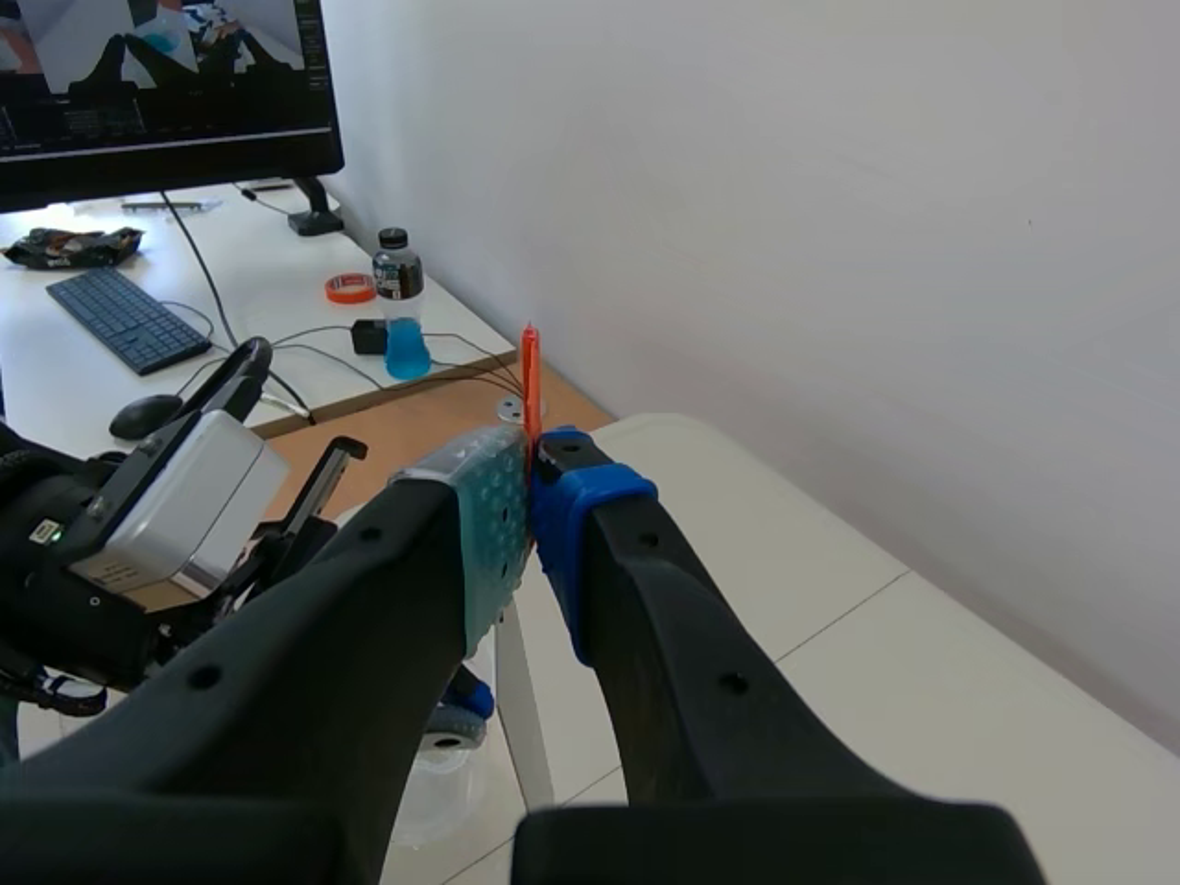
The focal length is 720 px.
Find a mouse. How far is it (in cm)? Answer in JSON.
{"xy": [150, 413], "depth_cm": 97.4}
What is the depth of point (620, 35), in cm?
81.8
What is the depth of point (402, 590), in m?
0.09
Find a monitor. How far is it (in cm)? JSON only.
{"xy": [129, 96], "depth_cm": 114.9}
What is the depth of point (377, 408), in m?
1.07
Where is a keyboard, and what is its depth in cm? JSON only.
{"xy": [117, 312], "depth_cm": 120.9}
